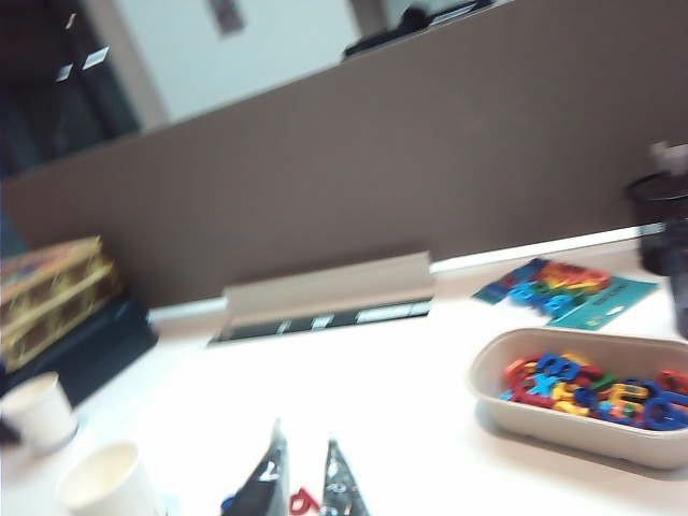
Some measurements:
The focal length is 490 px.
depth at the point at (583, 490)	13.9 inches
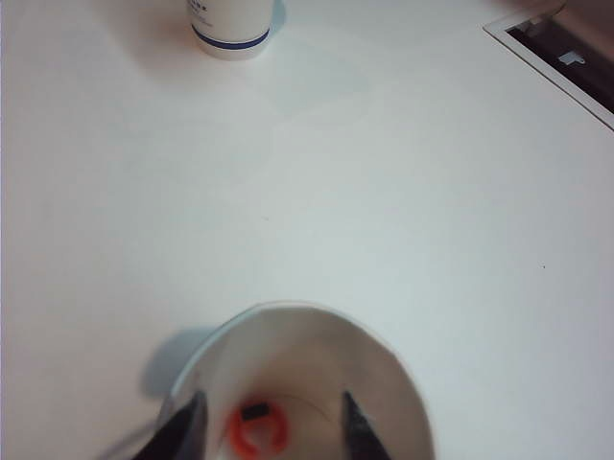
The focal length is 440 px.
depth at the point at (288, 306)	5.0 inches
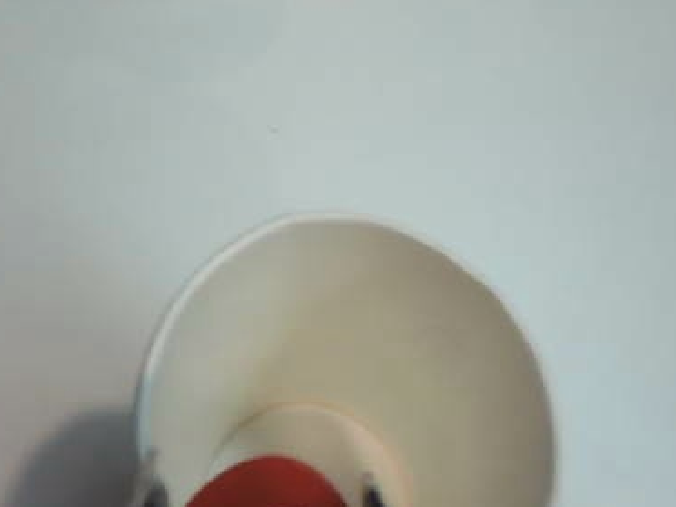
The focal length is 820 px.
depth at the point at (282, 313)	7.0 inches
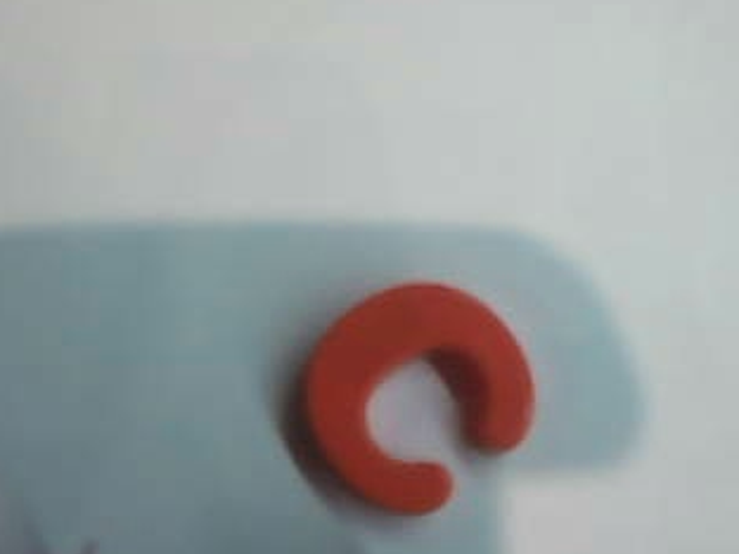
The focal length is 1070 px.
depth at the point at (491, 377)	4.5 inches
